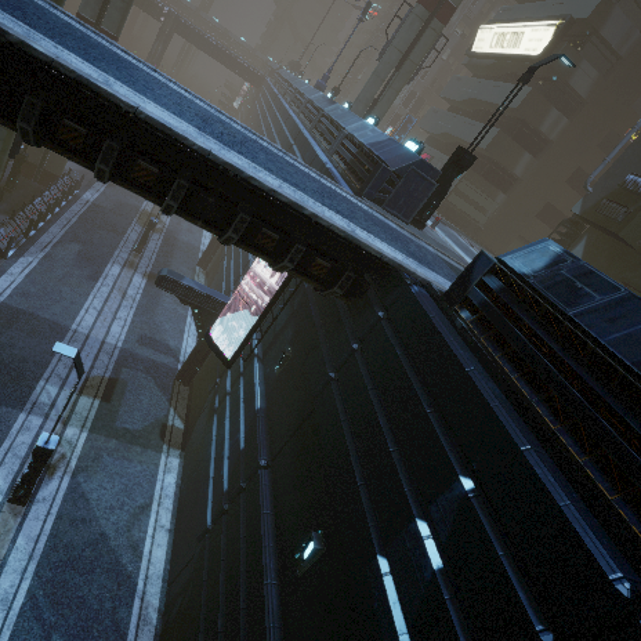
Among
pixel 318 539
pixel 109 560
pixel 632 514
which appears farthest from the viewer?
pixel 109 560

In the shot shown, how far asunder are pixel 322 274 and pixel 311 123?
18108 mm

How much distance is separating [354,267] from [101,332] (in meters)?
14.7

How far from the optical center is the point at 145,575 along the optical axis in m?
13.8

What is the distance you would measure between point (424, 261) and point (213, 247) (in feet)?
72.2

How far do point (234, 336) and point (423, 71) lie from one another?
46596 millimetres

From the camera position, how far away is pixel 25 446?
14.4 m

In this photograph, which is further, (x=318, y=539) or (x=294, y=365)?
(x=294, y=365)

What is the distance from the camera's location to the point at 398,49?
25.6 metres

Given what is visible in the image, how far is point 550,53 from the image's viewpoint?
1060 inches

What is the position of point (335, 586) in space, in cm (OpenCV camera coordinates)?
(23, 439, 774)

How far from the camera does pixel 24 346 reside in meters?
17.2

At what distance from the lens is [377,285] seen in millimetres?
10052

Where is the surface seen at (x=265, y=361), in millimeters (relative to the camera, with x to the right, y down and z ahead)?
(-1792, 1274, 14554)

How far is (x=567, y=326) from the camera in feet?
20.3

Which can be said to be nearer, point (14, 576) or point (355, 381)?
point (355, 381)

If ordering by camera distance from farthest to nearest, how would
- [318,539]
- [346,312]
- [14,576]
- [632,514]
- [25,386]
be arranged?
[25,386]
[14,576]
[346,312]
[318,539]
[632,514]

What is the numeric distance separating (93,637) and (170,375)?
10.6 m

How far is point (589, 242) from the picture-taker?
20.8 metres

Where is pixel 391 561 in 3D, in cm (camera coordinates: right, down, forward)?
(101, 342, 664)

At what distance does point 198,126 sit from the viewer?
8105 millimetres

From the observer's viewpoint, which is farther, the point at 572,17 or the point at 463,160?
the point at 572,17

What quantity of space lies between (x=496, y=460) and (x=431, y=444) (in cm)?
118
